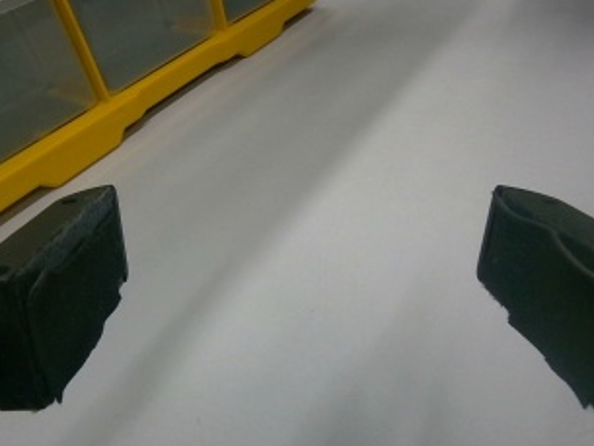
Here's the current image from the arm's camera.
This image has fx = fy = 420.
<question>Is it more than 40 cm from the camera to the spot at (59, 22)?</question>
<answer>No</answer>
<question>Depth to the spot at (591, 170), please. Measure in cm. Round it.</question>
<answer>Its depth is about 21 cm.</answer>
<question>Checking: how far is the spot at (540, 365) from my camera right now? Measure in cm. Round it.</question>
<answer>It's about 15 cm away.</answer>
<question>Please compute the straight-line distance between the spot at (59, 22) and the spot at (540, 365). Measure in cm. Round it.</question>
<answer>Around 28 cm.</answer>
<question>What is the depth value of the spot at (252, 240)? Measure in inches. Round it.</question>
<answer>Roughly 8 in from the viewpoint.</answer>
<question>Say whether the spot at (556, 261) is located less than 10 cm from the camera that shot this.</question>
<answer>Yes</answer>
